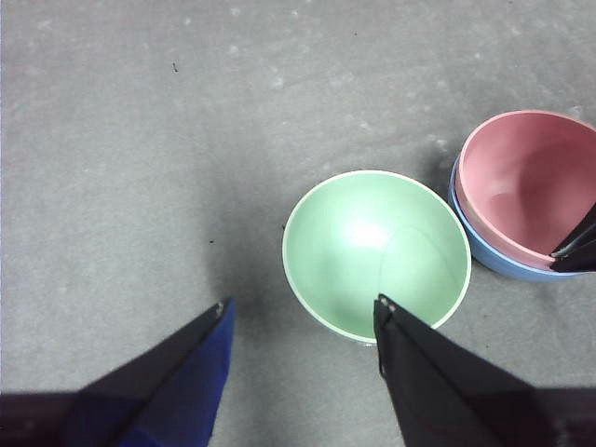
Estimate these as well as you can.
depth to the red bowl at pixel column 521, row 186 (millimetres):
427
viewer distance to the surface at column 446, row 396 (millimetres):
69
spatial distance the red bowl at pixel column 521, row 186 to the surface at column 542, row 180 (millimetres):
19
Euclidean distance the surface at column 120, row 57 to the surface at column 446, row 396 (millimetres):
590
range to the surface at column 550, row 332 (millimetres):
381
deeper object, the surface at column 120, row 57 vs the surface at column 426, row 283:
surface at column 120, row 57
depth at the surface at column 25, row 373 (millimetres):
370
